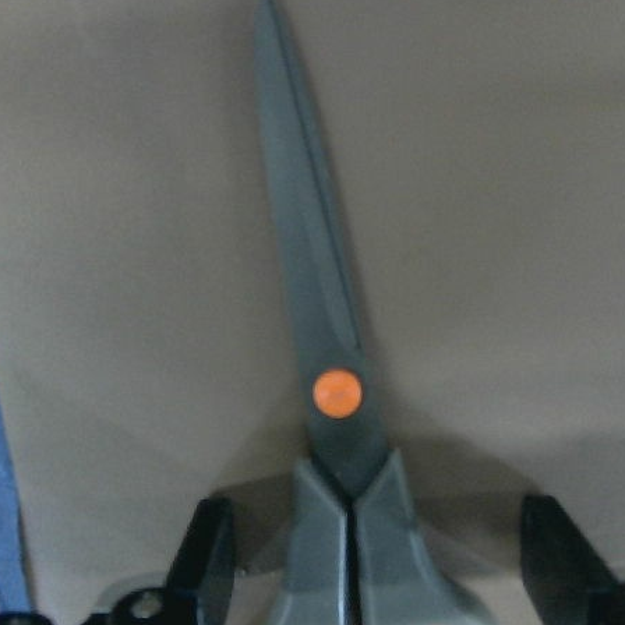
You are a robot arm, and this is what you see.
Operator: Where does the scissors sit laterally compared with the fingertips?
Robot: 0.5cm left.
Operator: How far off is the scissors from whoever took this picture?
(a) 13.9cm (b) 6.5cm
Robot: a
